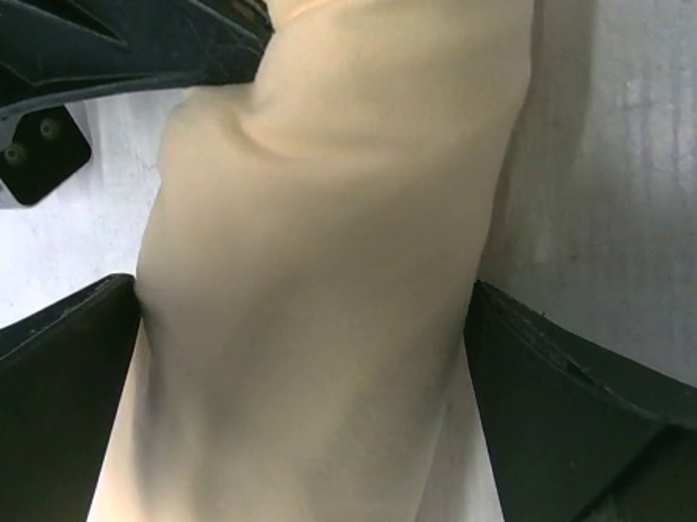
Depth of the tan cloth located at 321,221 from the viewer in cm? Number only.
11.7
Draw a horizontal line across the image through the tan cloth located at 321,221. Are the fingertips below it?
yes
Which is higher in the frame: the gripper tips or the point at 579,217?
the point at 579,217
